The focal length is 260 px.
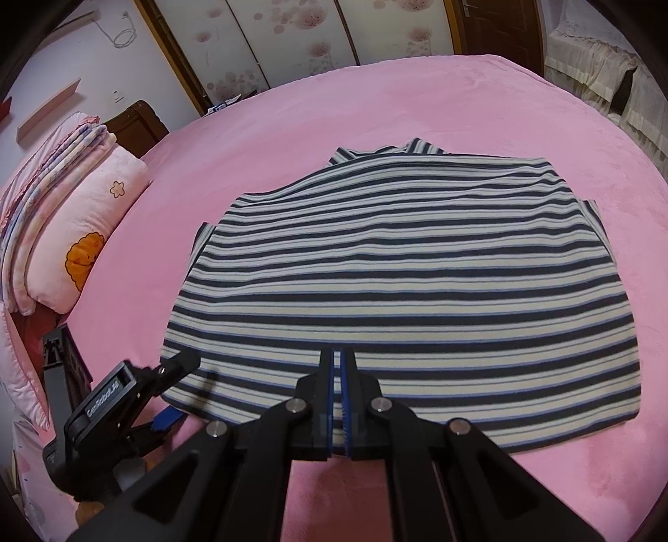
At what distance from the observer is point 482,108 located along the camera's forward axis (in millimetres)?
355

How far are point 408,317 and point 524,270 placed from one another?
11.0 centimetres

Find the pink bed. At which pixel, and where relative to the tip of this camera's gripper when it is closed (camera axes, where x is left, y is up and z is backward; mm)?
(317, 124), offset (43, 395, -352)

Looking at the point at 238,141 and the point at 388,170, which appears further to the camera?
the point at 238,141

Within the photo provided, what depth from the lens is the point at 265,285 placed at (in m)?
0.238

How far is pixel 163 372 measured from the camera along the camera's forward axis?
14.4 cm

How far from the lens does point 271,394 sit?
0.183 m

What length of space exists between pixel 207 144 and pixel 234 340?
0.839m

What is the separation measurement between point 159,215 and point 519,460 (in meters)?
0.745

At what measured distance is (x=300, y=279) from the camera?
23.0 centimetres

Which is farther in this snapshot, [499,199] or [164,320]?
[164,320]

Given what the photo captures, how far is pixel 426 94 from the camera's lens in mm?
451

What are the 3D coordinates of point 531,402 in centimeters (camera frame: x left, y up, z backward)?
(-13.6, -8.1, -12.5)

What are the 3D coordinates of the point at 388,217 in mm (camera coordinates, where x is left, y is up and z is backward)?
(-52, 69, -242)

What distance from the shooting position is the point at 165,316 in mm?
292

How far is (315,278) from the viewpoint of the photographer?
0.738ft

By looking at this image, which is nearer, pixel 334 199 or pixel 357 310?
pixel 357 310

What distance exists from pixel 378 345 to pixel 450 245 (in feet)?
0.350
